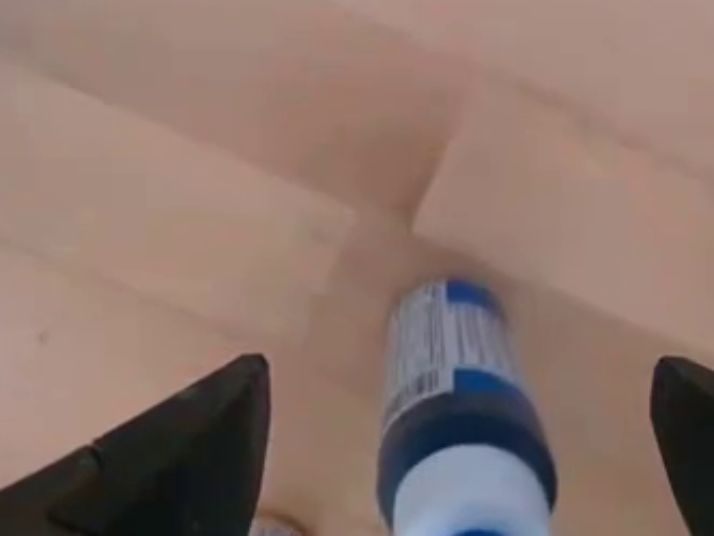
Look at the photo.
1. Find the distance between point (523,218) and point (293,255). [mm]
66
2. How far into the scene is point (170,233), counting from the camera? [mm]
202
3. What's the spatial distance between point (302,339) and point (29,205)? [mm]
85
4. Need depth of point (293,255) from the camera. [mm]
201
